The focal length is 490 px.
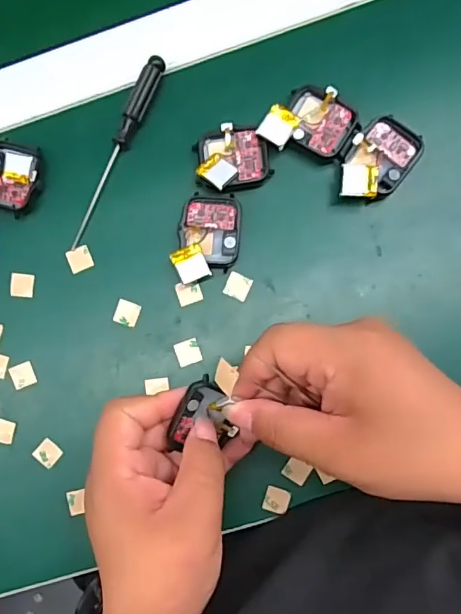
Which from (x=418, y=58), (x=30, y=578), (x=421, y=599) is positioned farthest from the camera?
(x=418, y=58)

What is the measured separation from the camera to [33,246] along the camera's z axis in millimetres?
322

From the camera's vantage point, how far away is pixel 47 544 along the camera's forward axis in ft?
0.980

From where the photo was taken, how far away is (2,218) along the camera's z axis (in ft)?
1.059

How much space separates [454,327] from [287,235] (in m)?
0.119

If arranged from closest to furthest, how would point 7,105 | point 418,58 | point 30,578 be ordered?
point 30,578, point 418,58, point 7,105

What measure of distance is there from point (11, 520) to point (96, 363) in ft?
0.393

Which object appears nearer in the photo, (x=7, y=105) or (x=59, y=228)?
(x=59, y=228)

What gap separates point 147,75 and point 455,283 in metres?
0.235

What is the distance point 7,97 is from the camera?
1.430ft

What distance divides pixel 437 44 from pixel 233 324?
0.221 meters

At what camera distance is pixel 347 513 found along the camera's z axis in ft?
0.910

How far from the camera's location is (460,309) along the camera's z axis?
320 millimetres

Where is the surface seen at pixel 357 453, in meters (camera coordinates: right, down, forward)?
(0.059, 0.070, 0.230)

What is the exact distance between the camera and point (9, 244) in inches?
12.67

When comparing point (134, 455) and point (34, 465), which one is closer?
point (134, 455)

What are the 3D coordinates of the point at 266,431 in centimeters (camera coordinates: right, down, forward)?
(1.8, 6.5, 24.7)

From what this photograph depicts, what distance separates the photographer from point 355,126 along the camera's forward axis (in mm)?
326

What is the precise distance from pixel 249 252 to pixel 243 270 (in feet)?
0.039

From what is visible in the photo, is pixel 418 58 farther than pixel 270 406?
Yes

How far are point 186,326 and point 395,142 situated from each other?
172 millimetres

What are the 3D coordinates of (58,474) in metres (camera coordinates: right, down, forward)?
(-0.113, 0.111, 0.304)

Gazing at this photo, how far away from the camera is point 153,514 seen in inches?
9.19
